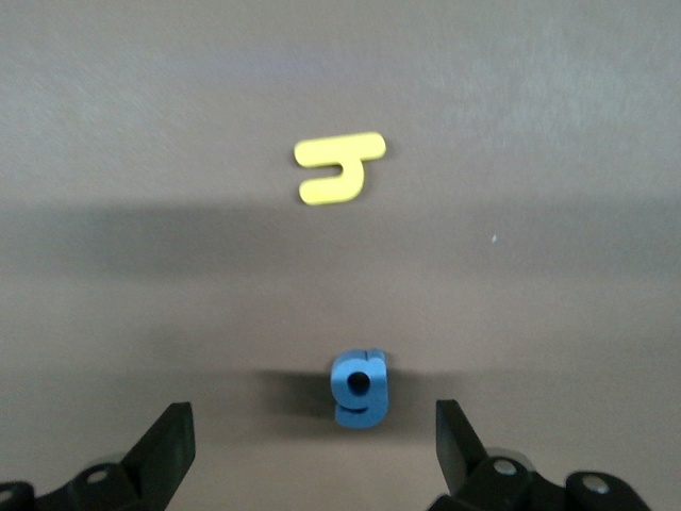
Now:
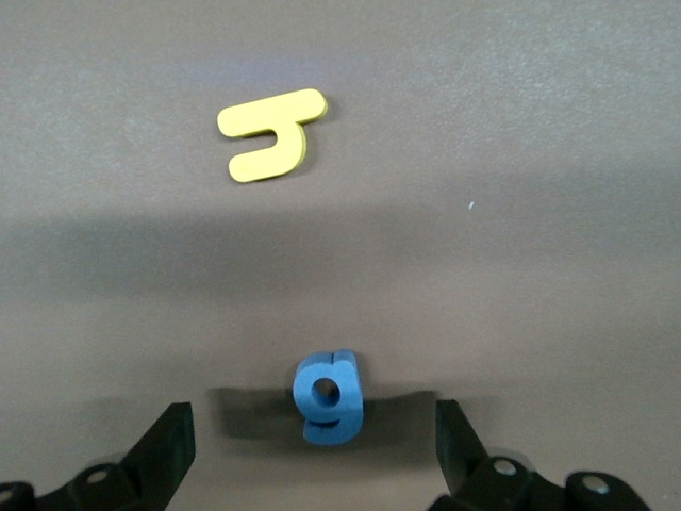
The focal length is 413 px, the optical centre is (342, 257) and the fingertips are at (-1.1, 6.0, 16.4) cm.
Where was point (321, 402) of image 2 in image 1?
[354, 392]
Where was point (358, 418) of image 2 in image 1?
[383, 407]
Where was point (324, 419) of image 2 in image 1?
[354, 406]
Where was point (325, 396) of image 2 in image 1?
[357, 386]
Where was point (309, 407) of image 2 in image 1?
[342, 395]
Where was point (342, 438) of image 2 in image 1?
[368, 422]
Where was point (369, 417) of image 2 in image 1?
[392, 404]
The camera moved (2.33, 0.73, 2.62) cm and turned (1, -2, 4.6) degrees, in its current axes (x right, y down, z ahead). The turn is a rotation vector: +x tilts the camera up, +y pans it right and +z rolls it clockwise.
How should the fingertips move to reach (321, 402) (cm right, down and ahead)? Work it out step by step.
Same point in image 1: (354, 392)
Lens distortion: small
With the camera's turn undone = (354, 392) rotated by (-1, 2, -4.6) degrees = (380, 398)
Shift in x = 380 - 321 = 59 px
Pixels from centre = 380 - 342 = 38 px
Depth = (focal length * move right - pixels from centre * move ahead) / shift = (413 * 2.33 - 38 * 2.62) / 59 = (962.29 - 99.56) / 59 = 862.73 / 59 = 14.6 cm
Right of the camera = (x - centre x) * depth / focal length = (321 - 342) * 14.6 / 413 = -0.7 cm
Down from the camera = (y - centre y) * depth / focal length = (402 - 257) * 14.6 / 413 = 5.1 cm
From the fingertips = (right, down, depth) - fingertips = (-0.7, 5.1, 14.6) - (-1.1, 6.0, 16.4) = (0.4, -0.9, -1.8) cm
If I closed now, would that point be between the fingertips? yes
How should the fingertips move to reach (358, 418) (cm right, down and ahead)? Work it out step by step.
Same point in image 1: (383, 407)
Lens distortion: small
With the camera's turn undone = (383, 407) rotated by (-1, 2, -4.6) degrees = (410, 412)
Shift in x = 410 - 358 = 52 px
Pixels from centre = 410 - 342 = 68 px
Depth = (focal length * move right - pixels from centre * move ahead) / shift = (413 * 2.33 - 68 * 2.62) / 52 = (962.29 - 178.16) / 52 = 784.13 / 52 = 15.1 cm
Right of the camera = (x - centre x) * depth / focal length = (358 - 342) * 15.1 / 413 = 0.6 cm
Down from the camera = (y - centre y) * depth / focal length = (418 - 257) * 15.1 / 413 = 5.9 cm
From the fingertips = (right, down, depth) - fingertips = (0.6, 5.9, 15.1) - (-1.1, 6.0, 16.4) = (1.7, -0.1, -1.3) cm
If I closed now, would that point be between the fingertips? yes
